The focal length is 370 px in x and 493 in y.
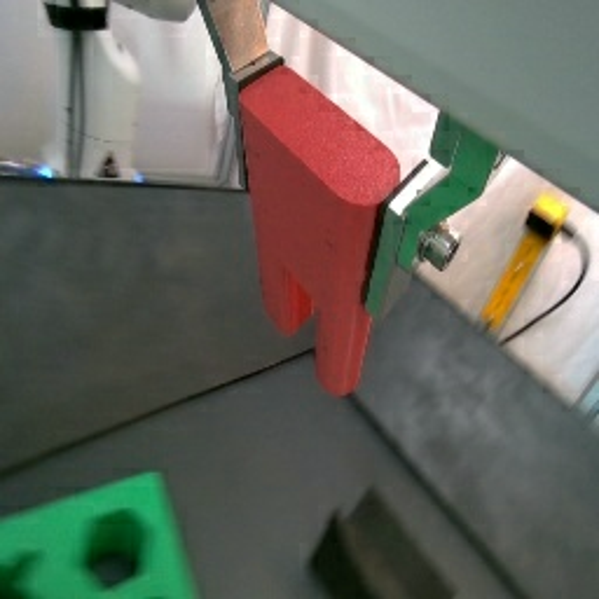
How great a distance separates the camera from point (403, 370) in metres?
0.596

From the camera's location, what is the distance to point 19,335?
0.351 meters

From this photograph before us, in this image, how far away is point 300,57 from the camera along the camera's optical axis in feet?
2.903

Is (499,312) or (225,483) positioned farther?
(499,312)

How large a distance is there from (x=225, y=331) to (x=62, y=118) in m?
0.343

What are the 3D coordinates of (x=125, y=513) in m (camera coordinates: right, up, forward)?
(-0.143, -0.135, 0.310)

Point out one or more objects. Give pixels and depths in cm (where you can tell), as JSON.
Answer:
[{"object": "dark fixture", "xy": [387, 551], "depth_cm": 42.0}, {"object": "yellow cable", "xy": [527, 246]}, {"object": "green board", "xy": [94, 539], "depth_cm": 30.4}]

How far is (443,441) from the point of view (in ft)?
1.784

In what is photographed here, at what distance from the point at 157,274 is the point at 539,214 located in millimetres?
553

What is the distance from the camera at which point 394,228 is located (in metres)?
0.106

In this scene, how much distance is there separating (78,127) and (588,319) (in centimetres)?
81.5

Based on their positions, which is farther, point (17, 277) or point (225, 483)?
point (225, 483)

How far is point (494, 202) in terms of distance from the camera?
2.080 feet

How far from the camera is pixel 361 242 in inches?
4.54

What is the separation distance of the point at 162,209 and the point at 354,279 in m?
0.396

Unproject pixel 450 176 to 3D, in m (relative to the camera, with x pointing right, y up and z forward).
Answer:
(0.040, 0.024, 0.092)

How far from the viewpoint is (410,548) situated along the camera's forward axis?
0.413 metres

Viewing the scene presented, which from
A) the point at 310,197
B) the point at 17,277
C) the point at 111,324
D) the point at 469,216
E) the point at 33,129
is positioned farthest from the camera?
the point at 33,129
